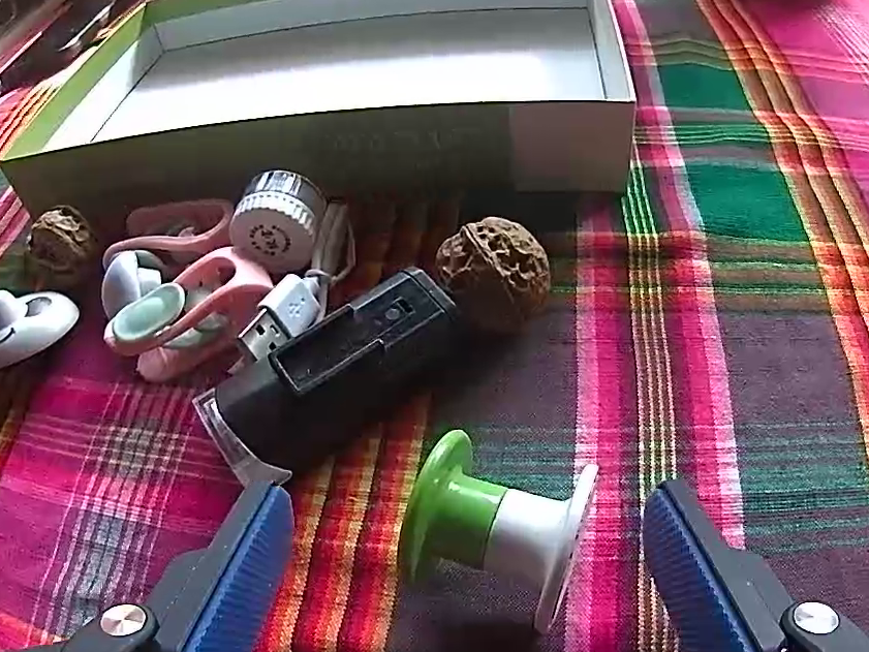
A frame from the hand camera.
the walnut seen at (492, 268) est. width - 25 millimetres
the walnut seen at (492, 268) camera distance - 154 millimetres
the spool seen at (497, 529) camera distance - 111 millimetres
